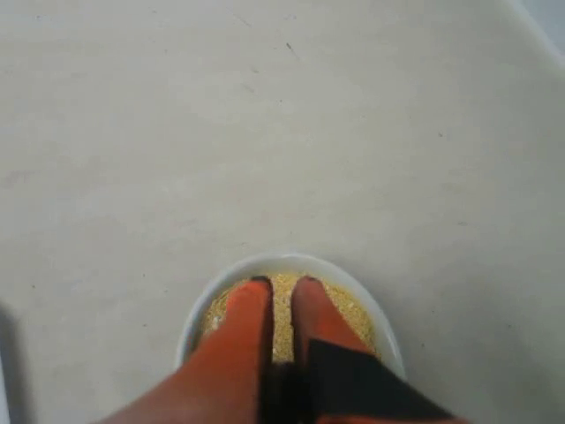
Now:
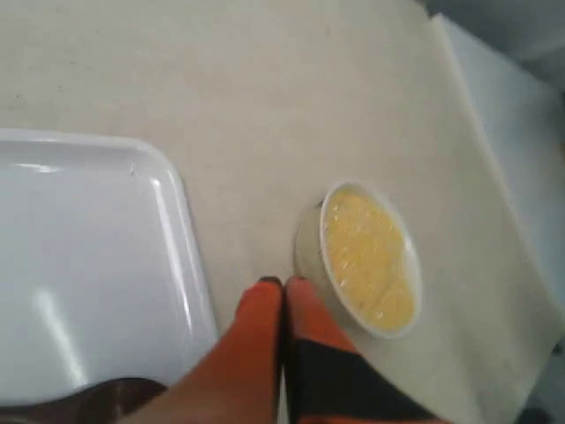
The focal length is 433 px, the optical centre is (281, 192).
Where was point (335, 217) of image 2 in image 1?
hidden
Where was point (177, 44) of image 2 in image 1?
[38, 143]
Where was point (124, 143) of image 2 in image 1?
out of view
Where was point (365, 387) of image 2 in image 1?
on the gripper
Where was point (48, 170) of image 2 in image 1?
out of view
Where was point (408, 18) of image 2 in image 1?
out of view
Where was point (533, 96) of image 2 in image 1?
out of view
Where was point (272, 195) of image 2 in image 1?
[180, 293]
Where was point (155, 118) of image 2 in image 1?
out of view
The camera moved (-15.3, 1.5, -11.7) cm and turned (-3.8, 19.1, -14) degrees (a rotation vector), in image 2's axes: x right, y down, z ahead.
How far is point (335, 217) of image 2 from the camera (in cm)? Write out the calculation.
Match in image 1: hidden, so can't triangulate
Estimated depth ≈ 32.8 cm
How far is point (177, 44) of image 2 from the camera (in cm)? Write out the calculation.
Match in image 1: (38, 143)
Lens distortion: small
Corrected for the turn = (38, 143) rotated by (3.8, -19.1, 14) degrees = (-179, -4)
Shift in x = -179 − 177 = -356 px
Pixels from centre = -179 − 281 = -460 px
Depth = (focal length × move right − pixels from centre × move ahead) ÷ shift = (433 × (-15.3) − (-460) × (-11.7)) ÷ (-356) = (-6624.9 − 5382) ÷ (-356) = -12006.9 ÷ (-356) = 33.7 cm
